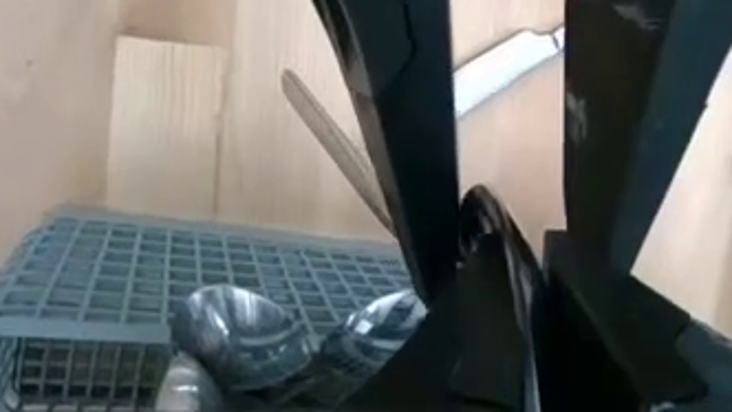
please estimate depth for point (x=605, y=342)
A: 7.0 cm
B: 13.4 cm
A
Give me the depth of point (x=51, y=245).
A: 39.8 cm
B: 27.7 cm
B
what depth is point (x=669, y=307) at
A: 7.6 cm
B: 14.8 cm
A
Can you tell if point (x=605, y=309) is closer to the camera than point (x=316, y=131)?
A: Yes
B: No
A
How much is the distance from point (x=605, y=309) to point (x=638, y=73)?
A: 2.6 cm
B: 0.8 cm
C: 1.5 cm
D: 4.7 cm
D
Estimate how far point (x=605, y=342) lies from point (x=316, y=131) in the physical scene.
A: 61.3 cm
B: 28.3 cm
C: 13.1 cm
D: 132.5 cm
B
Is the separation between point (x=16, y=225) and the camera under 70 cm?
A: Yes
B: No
A
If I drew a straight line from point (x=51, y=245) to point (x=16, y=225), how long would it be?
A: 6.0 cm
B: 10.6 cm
A
